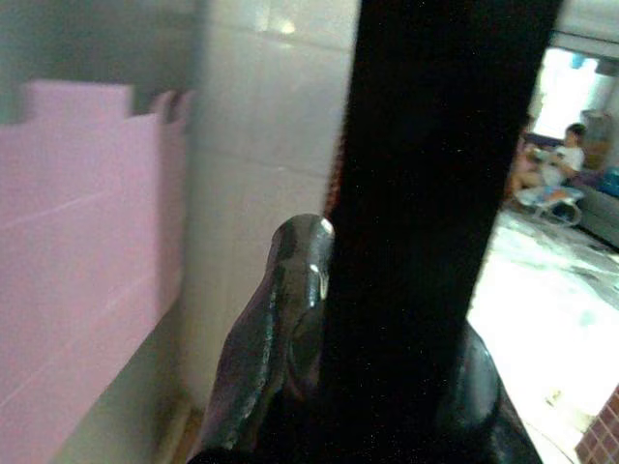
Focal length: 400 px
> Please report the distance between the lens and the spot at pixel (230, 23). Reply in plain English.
That's 29.5 inches.
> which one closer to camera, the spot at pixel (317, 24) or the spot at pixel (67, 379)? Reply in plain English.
The spot at pixel (67, 379) is closer to the camera.
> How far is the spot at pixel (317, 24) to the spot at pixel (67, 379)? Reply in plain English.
Looks like 27.0 inches.
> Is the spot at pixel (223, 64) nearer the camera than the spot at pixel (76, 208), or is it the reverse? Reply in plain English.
The nearer one is the spot at pixel (76, 208).
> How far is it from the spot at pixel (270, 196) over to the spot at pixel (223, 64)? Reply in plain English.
11.0 inches
